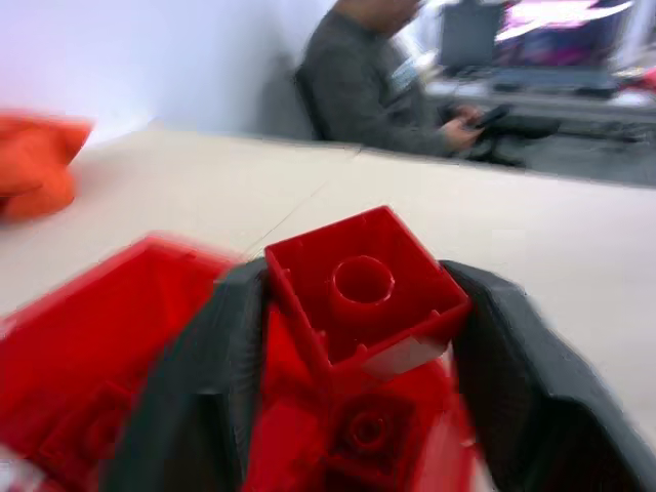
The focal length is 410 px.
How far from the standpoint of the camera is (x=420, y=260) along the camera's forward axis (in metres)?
0.090

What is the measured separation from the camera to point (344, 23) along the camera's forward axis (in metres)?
0.879

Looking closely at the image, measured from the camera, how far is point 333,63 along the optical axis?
0.874m

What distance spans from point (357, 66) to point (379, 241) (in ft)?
2.821

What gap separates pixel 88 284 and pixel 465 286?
0.180 meters

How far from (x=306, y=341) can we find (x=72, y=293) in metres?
0.155

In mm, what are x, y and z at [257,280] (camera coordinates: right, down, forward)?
(-14, 7, 83)

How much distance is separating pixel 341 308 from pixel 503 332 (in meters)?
0.035

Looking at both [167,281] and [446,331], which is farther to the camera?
[167,281]

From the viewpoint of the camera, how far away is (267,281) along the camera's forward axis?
0.291ft

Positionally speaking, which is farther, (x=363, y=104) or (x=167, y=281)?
(x=363, y=104)

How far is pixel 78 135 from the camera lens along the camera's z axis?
44.7cm

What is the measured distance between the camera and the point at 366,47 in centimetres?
89.1

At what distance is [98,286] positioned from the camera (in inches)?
7.71

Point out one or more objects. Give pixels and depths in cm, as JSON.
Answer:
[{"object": "red block", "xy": [359, 281], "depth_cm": 9.9}, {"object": "seated person", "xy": [380, 82], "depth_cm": 92.7}]

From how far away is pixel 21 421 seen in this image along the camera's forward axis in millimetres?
169

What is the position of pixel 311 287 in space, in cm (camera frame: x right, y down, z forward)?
(-0.4, 1.0, 9.9)

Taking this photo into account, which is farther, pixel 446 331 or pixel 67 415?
pixel 67 415
